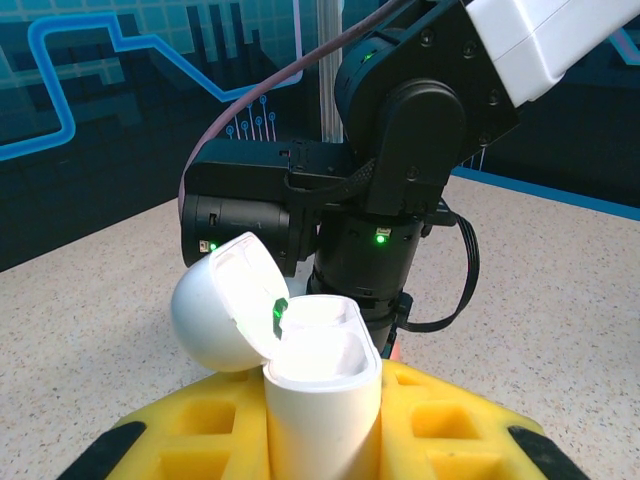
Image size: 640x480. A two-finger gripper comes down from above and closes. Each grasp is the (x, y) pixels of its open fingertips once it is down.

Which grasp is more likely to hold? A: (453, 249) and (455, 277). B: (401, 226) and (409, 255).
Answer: A

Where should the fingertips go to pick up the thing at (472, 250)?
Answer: [[438, 246], [442, 272]]

